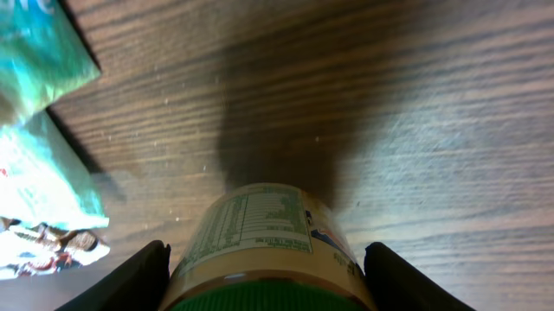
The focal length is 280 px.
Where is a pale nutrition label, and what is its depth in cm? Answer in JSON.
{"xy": [258, 219], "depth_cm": 8.5}
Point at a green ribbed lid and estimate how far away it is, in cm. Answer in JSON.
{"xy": [254, 295], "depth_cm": 6.3}
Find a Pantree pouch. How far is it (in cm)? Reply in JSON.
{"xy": [47, 64], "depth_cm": 9.7}
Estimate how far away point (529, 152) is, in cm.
9.6
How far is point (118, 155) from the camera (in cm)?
15.1
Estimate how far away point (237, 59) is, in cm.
10.1
